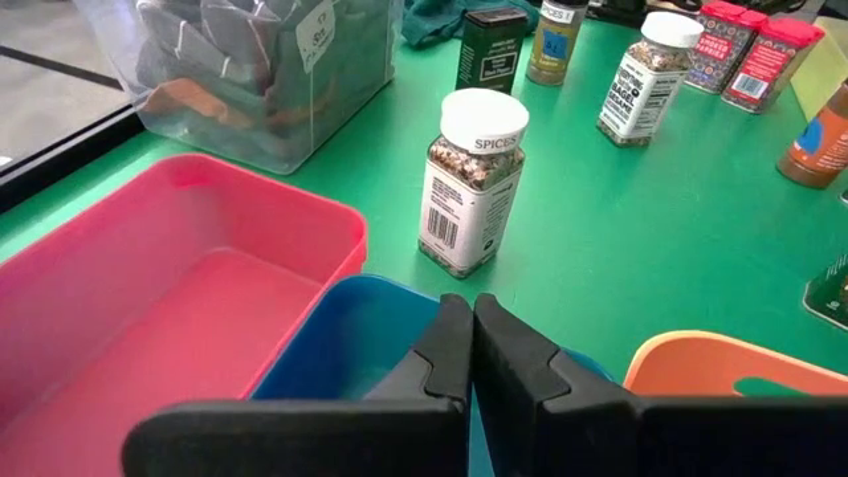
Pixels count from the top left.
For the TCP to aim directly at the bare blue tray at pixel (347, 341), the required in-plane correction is 5.1cm to the left and 6.6cm down.
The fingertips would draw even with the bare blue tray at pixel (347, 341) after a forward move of 9.1cm.
